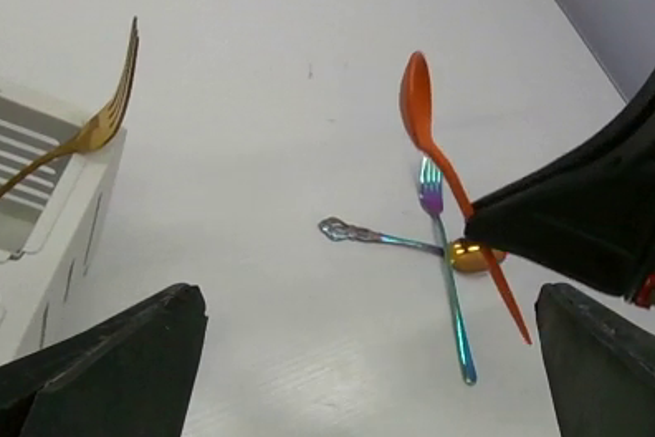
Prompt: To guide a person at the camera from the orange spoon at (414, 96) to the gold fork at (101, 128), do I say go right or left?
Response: left

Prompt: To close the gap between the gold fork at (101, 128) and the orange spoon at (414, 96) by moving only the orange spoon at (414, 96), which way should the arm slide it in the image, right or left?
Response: left

